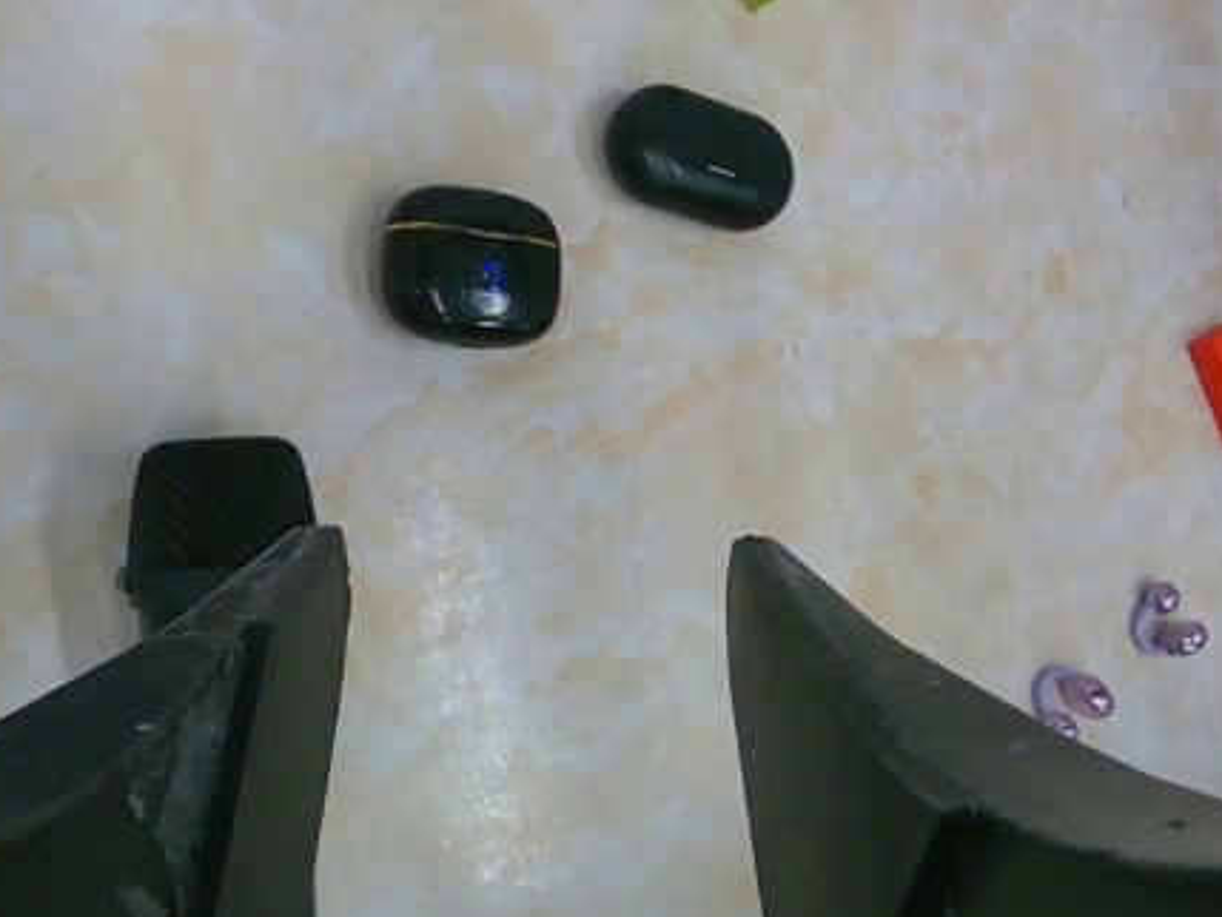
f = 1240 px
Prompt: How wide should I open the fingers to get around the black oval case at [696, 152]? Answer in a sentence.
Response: I'd put it at 3.7 cm.

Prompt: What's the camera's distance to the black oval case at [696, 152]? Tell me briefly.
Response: Looks like 38.2 cm.

